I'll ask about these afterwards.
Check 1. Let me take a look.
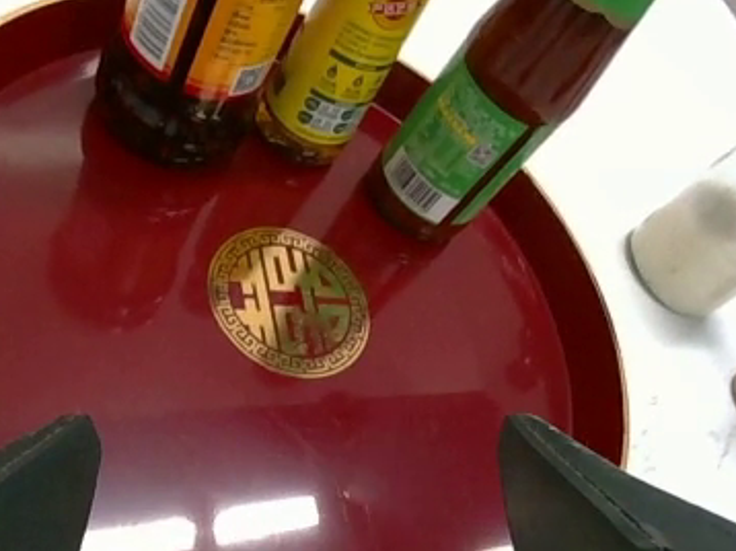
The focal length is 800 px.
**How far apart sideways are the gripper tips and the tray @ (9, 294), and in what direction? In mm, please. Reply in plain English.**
Approximately 100 millimeters left.

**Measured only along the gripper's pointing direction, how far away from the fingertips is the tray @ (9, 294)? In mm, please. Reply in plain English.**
Still 103 millimeters.

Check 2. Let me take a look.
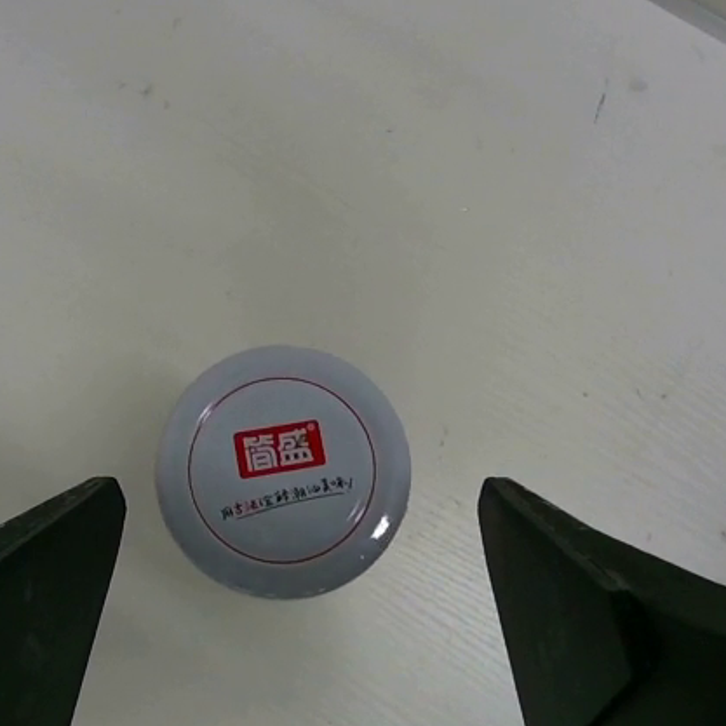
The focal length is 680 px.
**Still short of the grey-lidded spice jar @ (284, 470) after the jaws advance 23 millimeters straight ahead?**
No

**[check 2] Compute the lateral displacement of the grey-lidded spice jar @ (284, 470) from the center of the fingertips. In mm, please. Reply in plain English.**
Best guess: 4 millimeters left.

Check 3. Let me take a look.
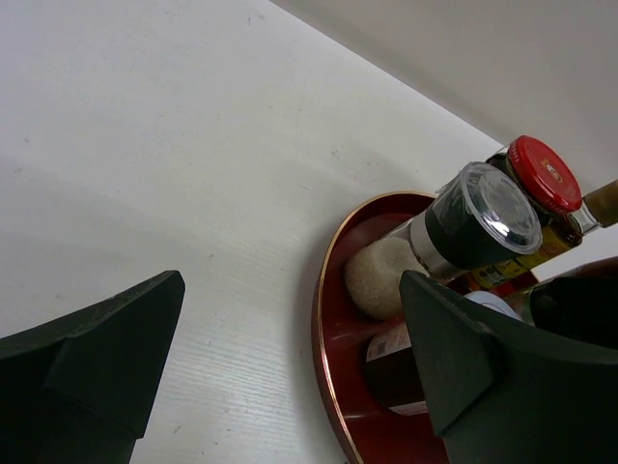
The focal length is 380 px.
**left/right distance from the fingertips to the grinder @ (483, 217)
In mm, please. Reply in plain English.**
Best guess: 102 millimeters right.

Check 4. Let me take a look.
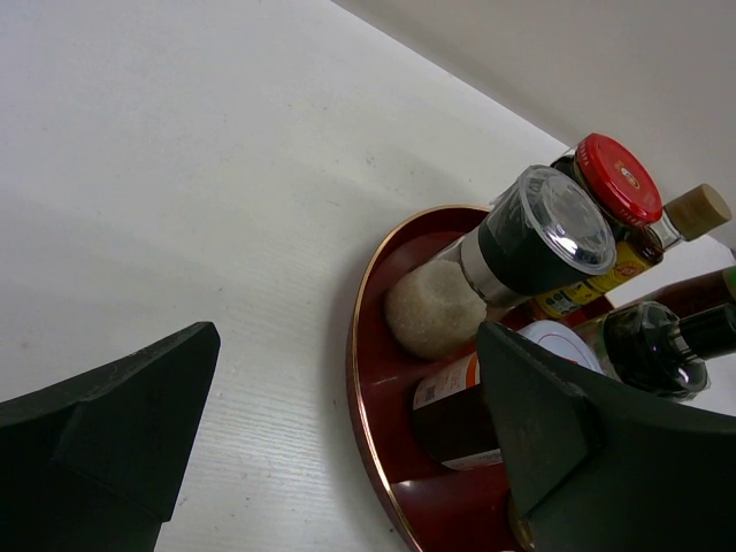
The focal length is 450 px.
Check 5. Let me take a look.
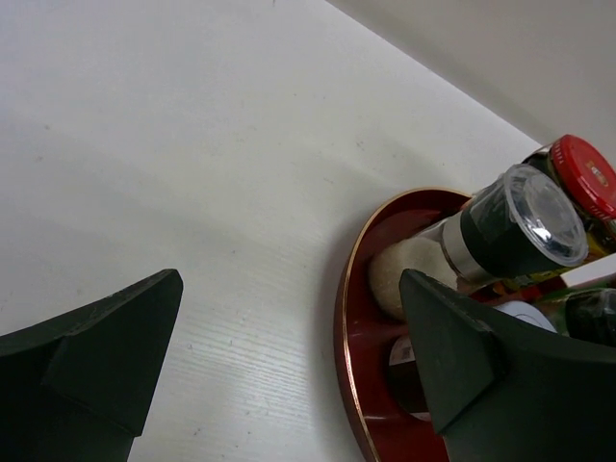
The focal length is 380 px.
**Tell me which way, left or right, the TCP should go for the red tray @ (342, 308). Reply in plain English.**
Should be right.

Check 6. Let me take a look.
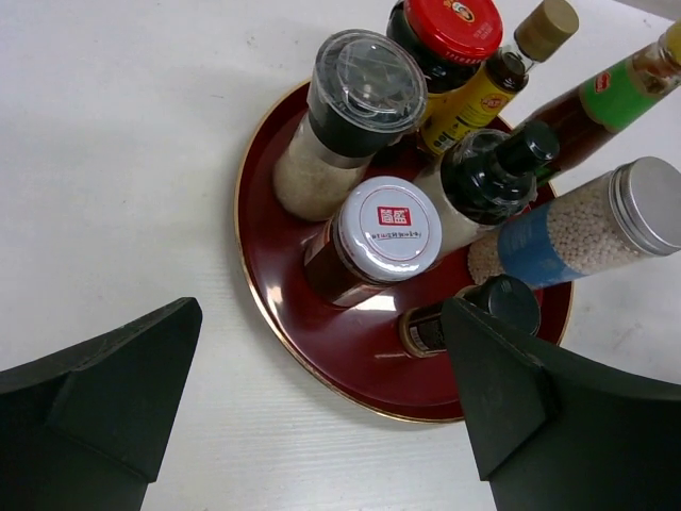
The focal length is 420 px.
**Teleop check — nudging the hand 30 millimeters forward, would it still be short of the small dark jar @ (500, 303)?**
Yes

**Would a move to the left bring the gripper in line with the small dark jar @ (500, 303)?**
No

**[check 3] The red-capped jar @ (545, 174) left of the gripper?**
No

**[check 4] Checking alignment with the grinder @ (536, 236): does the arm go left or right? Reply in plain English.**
Confirmed: right.

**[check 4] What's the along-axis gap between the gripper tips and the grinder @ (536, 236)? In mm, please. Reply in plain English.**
61 millimeters forward.

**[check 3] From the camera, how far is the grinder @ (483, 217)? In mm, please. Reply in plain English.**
Depth: 202 millimeters.

